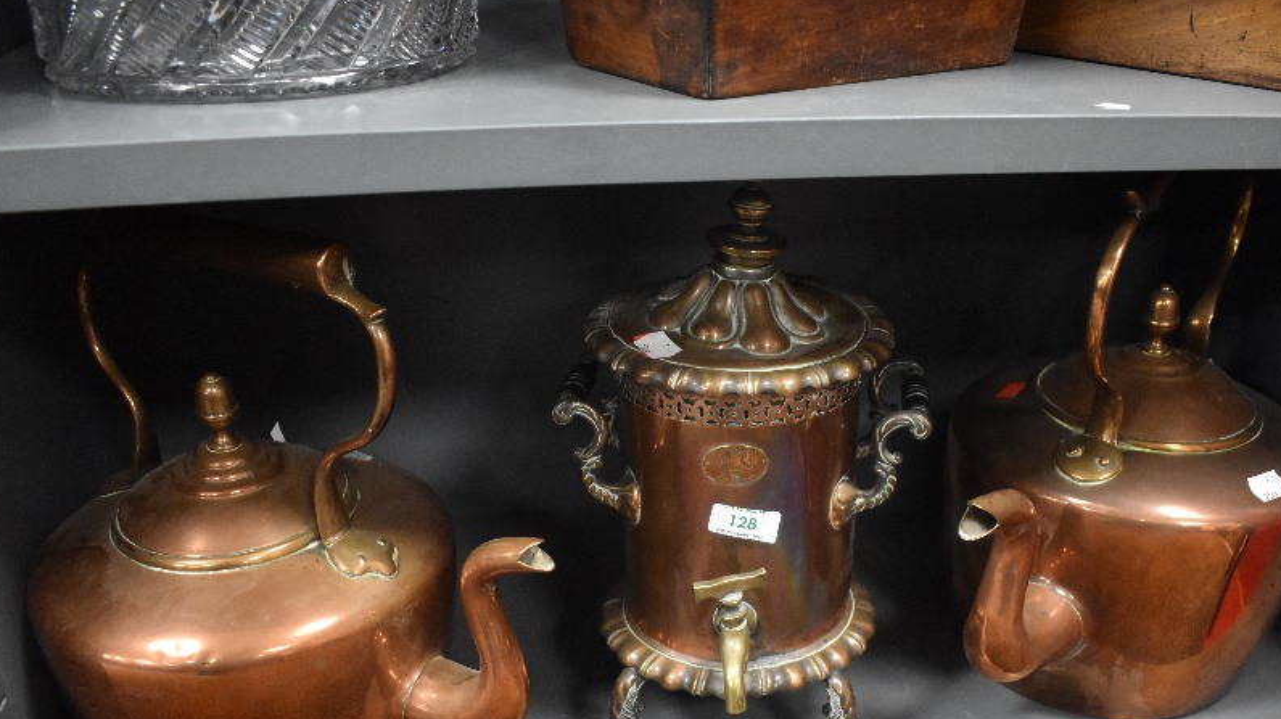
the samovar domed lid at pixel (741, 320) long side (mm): 152
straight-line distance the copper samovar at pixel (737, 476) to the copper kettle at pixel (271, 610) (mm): 242
